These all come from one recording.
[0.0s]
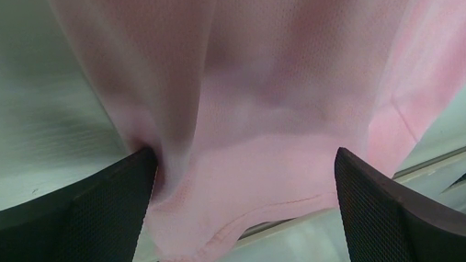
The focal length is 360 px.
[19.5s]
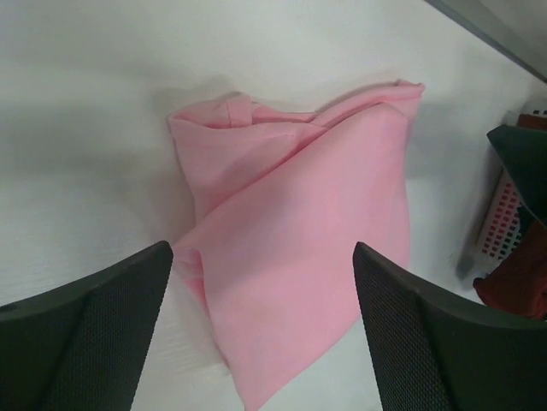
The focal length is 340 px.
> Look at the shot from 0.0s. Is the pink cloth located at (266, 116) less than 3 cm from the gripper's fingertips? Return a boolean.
True
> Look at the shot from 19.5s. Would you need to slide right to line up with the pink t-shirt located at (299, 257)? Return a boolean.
True
